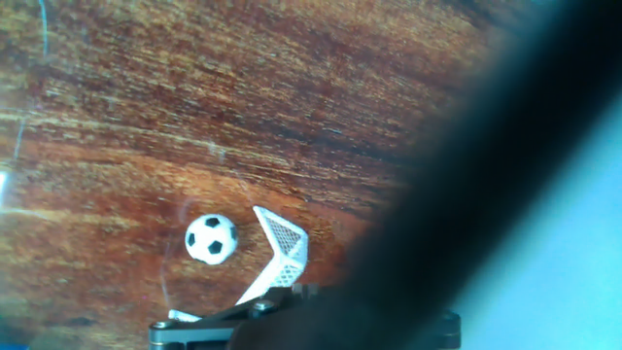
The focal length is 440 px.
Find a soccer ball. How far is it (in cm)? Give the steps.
Pixel: (212, 232)
Opposite edges: (186, 239), (237, 239)
Size in the image = 237 - 186 = 51 px
Physical size ≈ 3.5 cm
Distance from the camera = focal length · physical size / size in the image = 440 · 3.5 / 51 = 30.2 cm
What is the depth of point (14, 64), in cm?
24.0
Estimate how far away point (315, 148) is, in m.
0.339
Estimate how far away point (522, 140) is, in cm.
42.4
